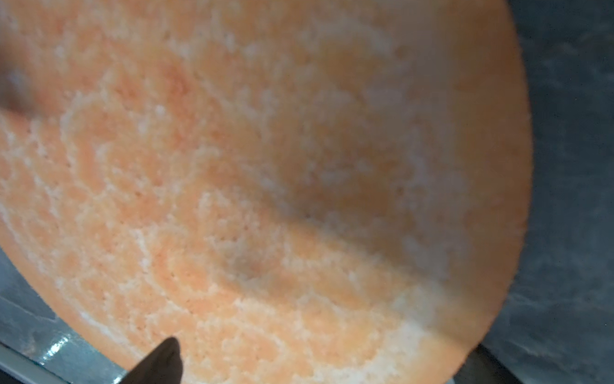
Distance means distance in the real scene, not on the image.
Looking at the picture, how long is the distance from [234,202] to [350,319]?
0.153 ft

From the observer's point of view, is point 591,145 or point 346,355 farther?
point 346,355

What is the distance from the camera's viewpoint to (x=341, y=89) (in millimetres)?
66

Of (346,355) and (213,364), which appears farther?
(213,364)

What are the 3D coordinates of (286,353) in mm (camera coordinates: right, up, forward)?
(-7, -52, 109)

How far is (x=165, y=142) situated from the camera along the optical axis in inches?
3.45

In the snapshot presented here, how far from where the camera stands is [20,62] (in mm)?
91

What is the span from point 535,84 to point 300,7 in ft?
0.161

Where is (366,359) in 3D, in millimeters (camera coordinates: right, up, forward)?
(19, -48, 96)

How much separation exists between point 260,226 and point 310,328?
36 millimetres

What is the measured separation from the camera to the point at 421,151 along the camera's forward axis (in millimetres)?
66

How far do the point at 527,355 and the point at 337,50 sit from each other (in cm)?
9.3

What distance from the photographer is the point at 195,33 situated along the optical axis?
0.071 metres

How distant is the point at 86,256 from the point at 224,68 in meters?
0.105

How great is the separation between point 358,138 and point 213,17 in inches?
1.60

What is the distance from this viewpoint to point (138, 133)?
0.089m

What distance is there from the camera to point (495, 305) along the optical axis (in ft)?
0.245

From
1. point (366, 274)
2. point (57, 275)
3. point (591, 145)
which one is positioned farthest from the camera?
point (57, 275)

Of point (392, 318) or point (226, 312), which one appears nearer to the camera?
point (392, 318)

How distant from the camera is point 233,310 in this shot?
109 mm

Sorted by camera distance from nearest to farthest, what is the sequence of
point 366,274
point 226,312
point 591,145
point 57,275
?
point 591,145, point 366,274, point 226,312, point 57,275

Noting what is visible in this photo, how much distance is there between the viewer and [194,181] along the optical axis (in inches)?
3.59

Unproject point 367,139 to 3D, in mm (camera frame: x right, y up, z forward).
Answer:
(14, 11, 69)
